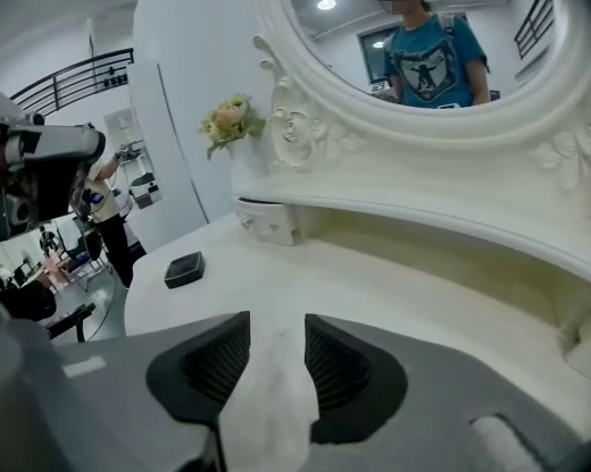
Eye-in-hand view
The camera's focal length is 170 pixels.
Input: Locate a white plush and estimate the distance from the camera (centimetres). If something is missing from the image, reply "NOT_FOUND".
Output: NOT_FOUND
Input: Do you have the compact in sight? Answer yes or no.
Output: yes
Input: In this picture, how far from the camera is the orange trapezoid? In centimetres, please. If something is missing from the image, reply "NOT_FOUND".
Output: NOT_FOUND
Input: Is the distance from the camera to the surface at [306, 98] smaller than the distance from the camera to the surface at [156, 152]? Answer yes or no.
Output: yes
